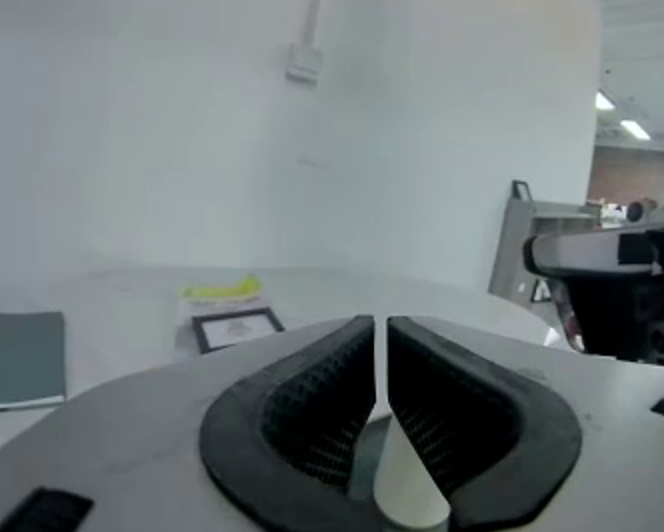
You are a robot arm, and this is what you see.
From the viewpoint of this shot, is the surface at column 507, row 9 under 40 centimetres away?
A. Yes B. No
B

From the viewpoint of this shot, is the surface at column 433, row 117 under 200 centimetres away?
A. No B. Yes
B

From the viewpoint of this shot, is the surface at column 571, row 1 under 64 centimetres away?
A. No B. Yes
A

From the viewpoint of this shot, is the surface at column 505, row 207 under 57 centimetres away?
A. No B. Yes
A

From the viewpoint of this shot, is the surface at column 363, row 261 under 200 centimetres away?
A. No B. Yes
B

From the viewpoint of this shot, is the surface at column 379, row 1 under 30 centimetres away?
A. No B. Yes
A

